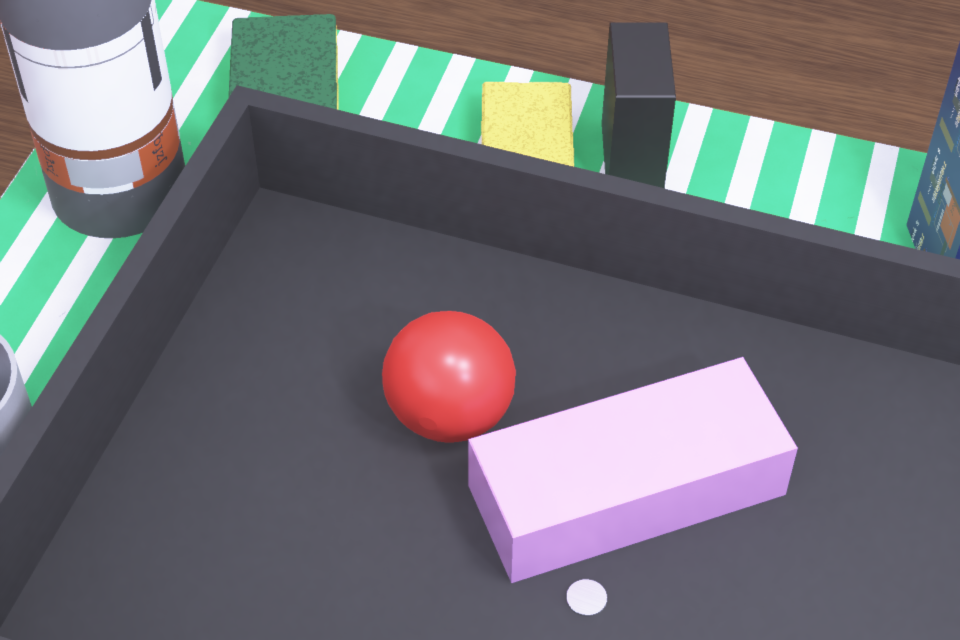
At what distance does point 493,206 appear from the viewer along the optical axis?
1020mm

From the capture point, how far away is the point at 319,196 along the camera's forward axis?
42.03 inches

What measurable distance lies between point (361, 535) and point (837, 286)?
1.017 ft

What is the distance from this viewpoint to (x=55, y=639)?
2.861 feet

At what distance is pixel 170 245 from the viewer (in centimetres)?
96.5

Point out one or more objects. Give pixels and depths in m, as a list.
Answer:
- box (638, 102): 1.015 m

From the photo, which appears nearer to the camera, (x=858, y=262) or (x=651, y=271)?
(x=858, y=262)

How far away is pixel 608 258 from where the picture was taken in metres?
1.021

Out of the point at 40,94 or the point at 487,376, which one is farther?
the point at 40,94

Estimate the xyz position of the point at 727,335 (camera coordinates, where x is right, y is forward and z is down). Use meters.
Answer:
(0.148, 1.003, 0.009)

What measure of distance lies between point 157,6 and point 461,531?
0.493 meters

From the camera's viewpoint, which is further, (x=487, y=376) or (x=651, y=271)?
(x=651, y=271)

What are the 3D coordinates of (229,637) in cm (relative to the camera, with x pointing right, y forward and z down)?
(-13.0, 87.3, 16.5)

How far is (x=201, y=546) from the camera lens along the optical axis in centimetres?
90.8

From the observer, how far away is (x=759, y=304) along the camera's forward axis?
100.8cm

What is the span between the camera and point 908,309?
0.969m

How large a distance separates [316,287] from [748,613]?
0.330 meters

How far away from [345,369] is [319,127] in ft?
0.494
